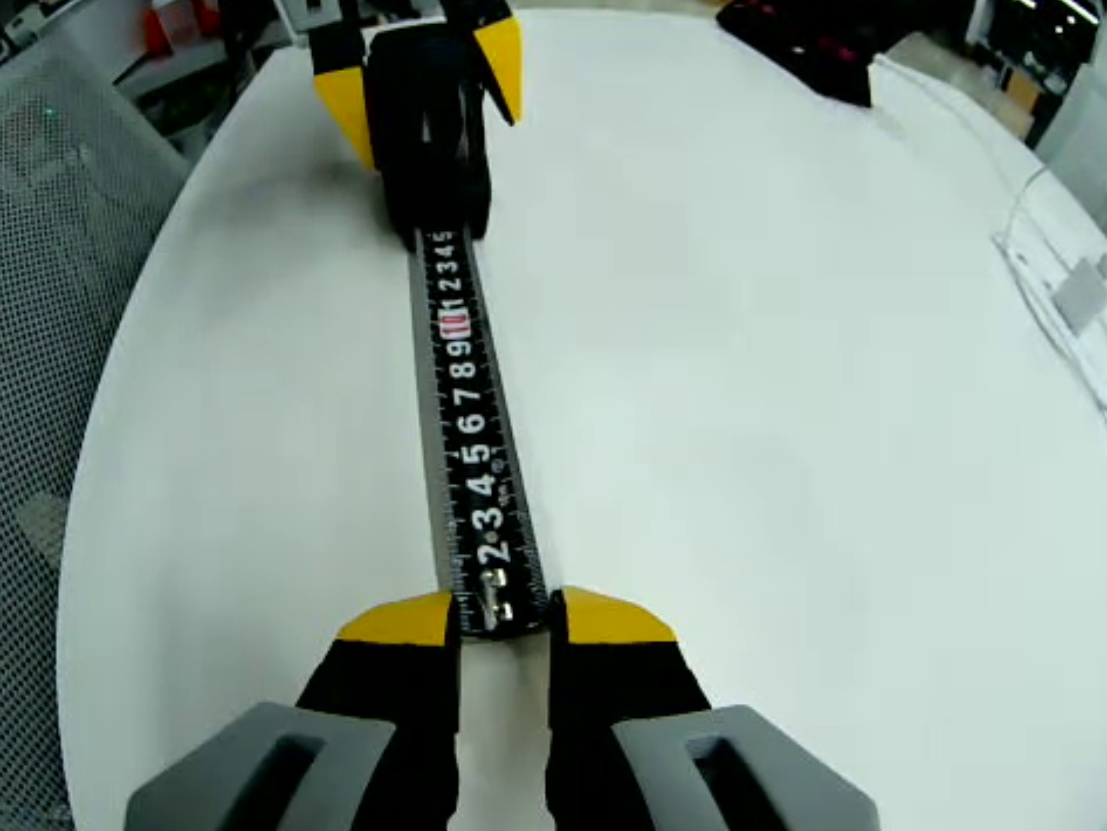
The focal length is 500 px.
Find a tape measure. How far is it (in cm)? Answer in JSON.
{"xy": [497, 584], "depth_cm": 11.7}
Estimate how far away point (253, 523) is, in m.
0.14
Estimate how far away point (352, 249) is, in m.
0.22
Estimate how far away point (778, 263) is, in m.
0.21
